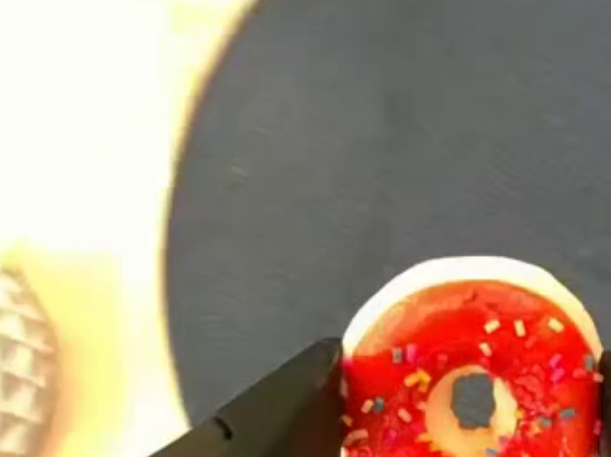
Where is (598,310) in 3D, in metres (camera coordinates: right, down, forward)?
(0.117, 0.033, 0.231)

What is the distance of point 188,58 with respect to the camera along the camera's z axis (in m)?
0.30

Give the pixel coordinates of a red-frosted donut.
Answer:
(468, 402)

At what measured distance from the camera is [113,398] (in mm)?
302

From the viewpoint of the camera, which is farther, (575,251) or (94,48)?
(94,48)

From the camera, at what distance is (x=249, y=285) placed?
281 millimetres

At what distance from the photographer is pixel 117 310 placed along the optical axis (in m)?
0.30

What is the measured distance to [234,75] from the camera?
29.2cm

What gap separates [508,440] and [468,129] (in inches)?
7.18

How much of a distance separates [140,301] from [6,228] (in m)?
0.08

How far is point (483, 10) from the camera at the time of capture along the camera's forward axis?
0.26m

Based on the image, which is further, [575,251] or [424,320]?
[575,251]

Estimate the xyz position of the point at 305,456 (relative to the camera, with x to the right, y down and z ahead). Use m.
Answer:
(0.000, 0.029, 0.078)

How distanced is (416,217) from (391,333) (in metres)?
0.17

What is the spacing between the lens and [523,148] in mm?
248

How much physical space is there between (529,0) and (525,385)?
20.8 centimetres

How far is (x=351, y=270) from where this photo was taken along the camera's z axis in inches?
10.52
